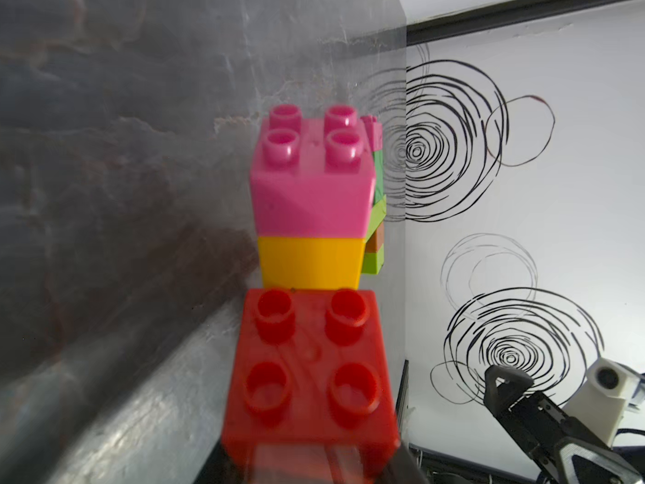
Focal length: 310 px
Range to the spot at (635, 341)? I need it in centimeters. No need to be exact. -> Approx. 67 centimeters.
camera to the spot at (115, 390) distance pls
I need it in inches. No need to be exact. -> Approx. 3 inches.
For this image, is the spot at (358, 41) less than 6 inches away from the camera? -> No.
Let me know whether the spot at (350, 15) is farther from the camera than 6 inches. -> Yes.
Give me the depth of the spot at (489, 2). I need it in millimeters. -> Approx. 569 millimeters.
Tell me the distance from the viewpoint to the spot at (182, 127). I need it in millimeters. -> Approx. 96 millimeters.
